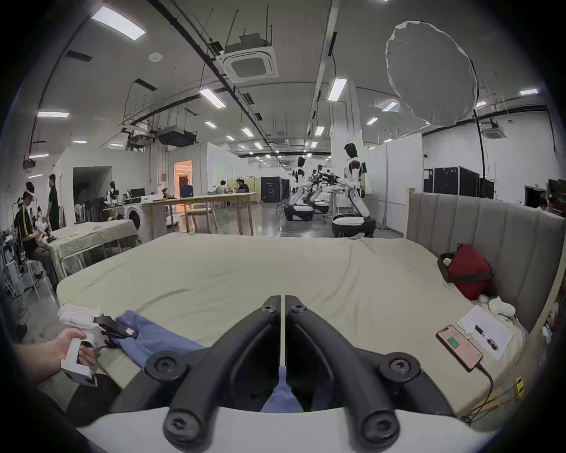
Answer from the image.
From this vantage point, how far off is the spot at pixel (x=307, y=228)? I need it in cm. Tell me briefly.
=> Estimated at 333 cm.
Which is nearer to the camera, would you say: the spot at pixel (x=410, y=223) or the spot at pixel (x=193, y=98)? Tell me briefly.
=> That would be the spot at pixel (x=410, y=223).
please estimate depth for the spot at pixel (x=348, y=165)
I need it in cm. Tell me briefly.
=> The camera is 235 cm from the spot at pixel (x=348, y=165).
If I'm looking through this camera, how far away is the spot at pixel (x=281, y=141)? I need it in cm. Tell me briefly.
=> 801 cm or so.
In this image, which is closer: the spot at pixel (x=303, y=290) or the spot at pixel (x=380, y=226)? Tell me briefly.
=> That would be the spot at pixel (x=303, y=290).
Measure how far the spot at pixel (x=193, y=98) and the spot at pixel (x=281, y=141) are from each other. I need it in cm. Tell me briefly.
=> I get 533 cm.
